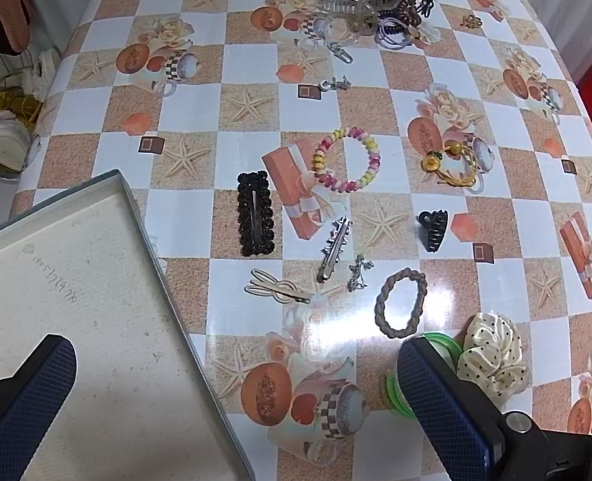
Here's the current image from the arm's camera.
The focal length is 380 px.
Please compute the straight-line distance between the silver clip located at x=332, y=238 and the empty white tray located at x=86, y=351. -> 9.3 inches.
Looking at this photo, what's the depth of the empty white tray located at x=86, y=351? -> 11.1 inches.
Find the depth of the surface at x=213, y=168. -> 14.0 inches.
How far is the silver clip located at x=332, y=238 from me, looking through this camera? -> 13.5 inches.
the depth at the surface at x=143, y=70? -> 15.2 inches.
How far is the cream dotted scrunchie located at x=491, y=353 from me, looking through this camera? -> 11.2 inches.
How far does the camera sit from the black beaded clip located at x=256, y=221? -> 13.3 inches.
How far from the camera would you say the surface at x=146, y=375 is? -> 11.2 inches.
